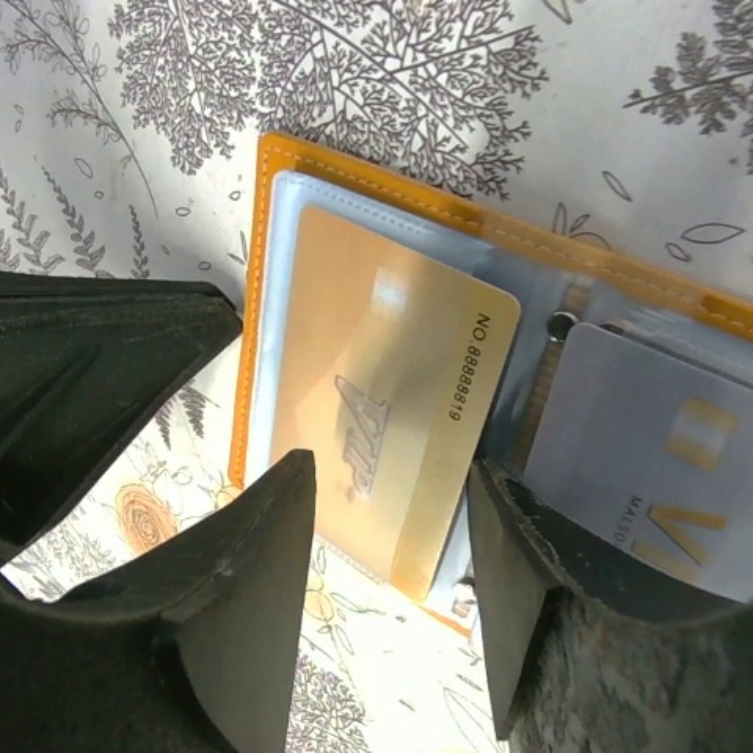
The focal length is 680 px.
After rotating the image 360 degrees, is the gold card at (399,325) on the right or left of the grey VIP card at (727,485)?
left
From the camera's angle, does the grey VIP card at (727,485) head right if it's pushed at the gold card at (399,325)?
no
